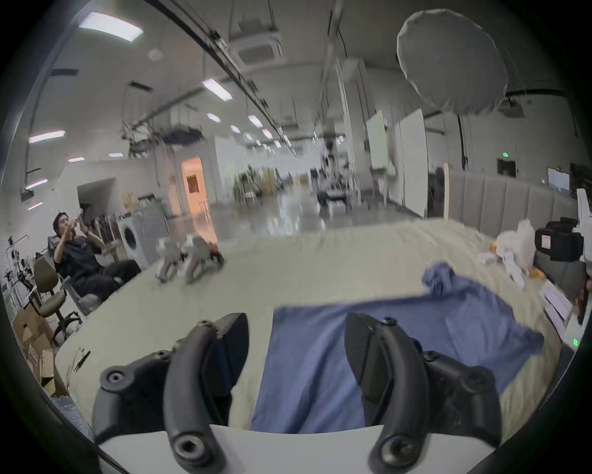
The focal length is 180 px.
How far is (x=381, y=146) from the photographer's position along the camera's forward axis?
3.280m

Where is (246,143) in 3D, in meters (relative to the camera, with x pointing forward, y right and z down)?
(6.302, -2.038, -3.827)

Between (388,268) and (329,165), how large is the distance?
3674mm

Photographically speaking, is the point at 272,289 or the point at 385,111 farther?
the point at 385,111

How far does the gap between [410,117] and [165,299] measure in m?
3.675

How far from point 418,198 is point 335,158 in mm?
2068

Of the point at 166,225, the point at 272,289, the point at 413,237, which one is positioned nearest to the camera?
the point at 272,289

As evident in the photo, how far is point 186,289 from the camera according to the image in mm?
575

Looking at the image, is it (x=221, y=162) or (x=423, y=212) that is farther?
(x=221, y=162)

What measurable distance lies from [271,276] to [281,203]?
4.951 metres

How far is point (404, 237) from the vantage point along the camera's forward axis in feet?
2.585

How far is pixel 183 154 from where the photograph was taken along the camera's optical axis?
583.1 cm

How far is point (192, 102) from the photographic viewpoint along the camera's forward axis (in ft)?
14.737

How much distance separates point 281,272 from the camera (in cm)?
64.7

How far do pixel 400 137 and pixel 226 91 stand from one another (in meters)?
4.307

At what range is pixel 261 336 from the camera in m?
0.365

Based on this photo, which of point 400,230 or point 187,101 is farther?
point 187,101

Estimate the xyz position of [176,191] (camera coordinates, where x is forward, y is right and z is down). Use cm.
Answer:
(607.5, -505.6, -193.3)

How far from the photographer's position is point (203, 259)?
28.42 inches

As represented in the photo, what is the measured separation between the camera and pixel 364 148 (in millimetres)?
4904

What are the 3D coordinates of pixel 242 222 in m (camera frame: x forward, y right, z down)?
(3.980, -1.262, -0.362)

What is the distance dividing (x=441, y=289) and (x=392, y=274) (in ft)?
0.590

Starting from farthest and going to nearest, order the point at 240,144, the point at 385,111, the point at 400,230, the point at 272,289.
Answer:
the point at 240,144
the point at 385,111
the point at 400,230
the point at 272,289
